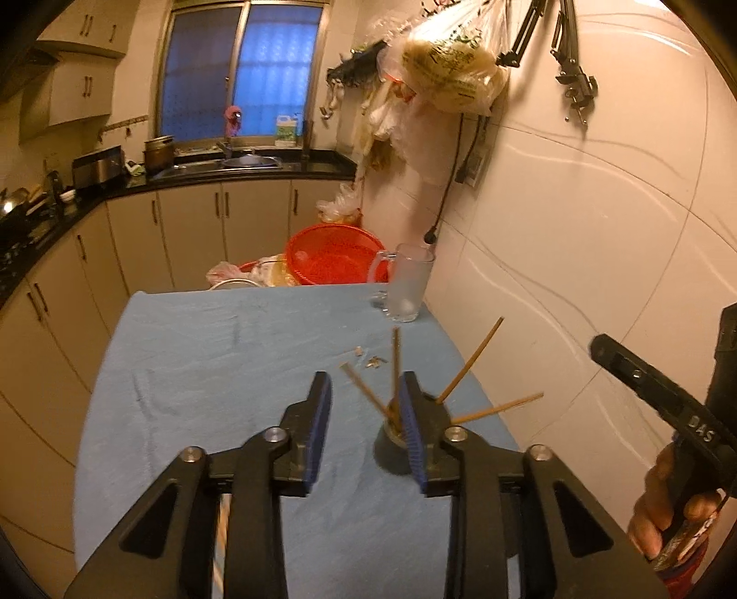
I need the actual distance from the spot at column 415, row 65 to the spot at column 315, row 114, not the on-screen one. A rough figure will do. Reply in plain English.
~58 inches

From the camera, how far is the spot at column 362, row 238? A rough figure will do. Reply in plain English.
40 inches from the camera.

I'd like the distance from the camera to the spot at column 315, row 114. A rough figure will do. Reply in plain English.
Its depth is about 62 inches.

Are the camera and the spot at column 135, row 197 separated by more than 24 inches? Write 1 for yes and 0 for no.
1

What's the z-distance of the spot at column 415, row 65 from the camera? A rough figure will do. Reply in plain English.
I'd estimate 17 inches.

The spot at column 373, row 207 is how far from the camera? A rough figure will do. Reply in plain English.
48 inches, roughly.

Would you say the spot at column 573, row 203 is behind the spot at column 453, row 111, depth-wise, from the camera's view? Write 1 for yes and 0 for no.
0

